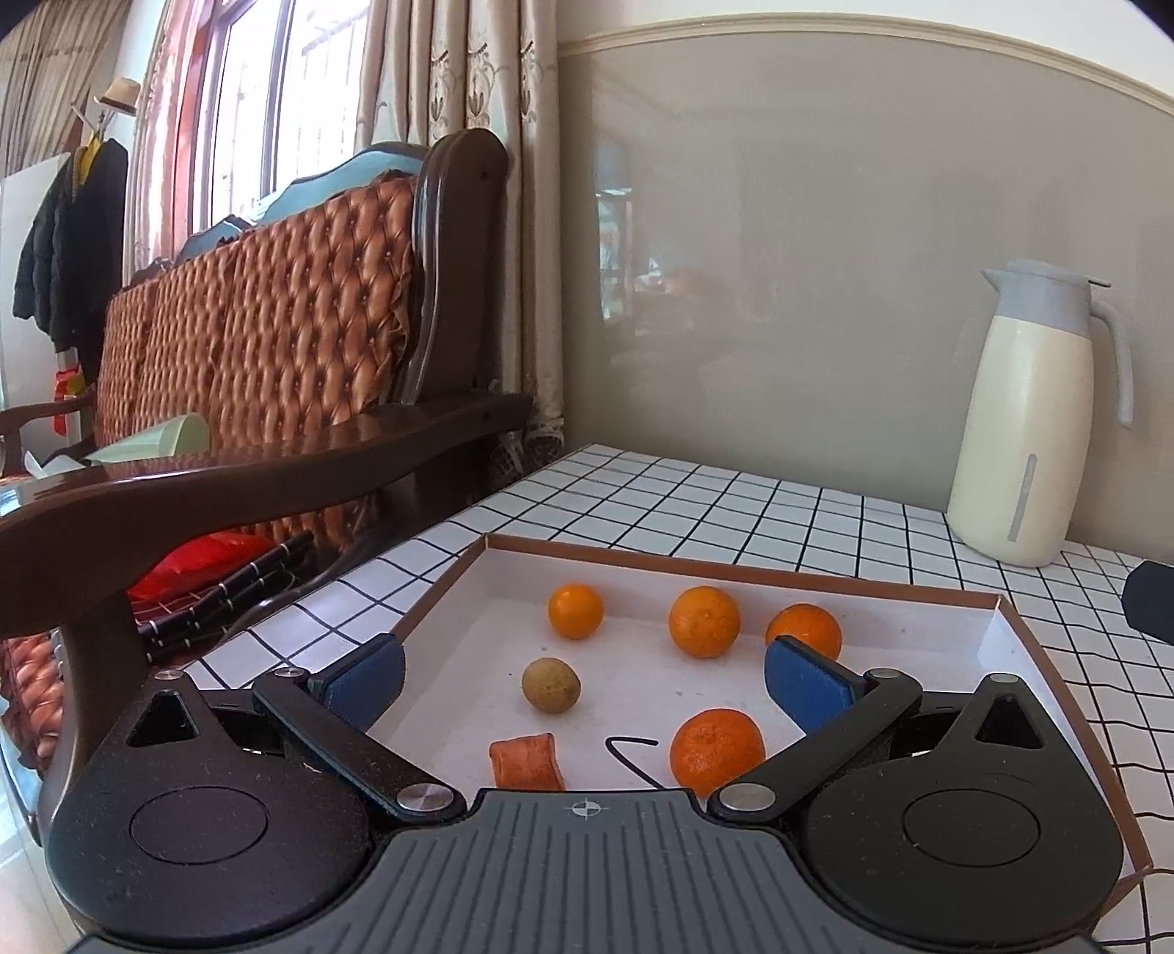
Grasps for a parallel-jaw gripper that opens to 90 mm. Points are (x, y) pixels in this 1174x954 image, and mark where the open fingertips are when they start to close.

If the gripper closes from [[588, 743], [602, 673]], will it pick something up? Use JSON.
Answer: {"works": false, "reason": "slips"}

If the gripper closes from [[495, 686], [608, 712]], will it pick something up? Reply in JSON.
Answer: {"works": true}

